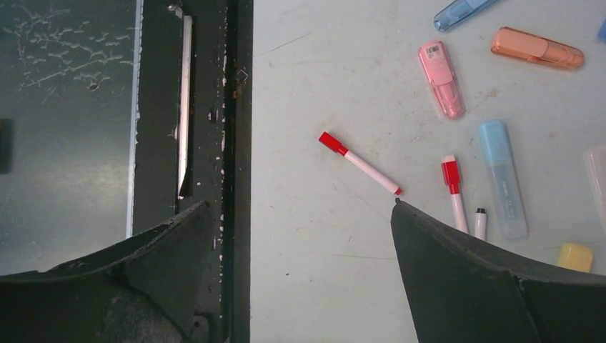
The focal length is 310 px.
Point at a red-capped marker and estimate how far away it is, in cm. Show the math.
Pixel: (329, 141)
Endpoints: (322, 135), (399, 194)
Apparent size = sqrt((399 - 322)^2 + (194 - 135)^2) = 97 px
Actual size ≈ 10.4 cm
Distance from the camera = focal length * actual size / apparent size = 310 * 10.4 / 97 = 33.2 cm
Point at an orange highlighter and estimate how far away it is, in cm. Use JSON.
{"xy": [516, 44], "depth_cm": 31.1}
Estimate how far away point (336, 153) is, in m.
0.348
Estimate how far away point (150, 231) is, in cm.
10.4
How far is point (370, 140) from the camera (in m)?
0.343
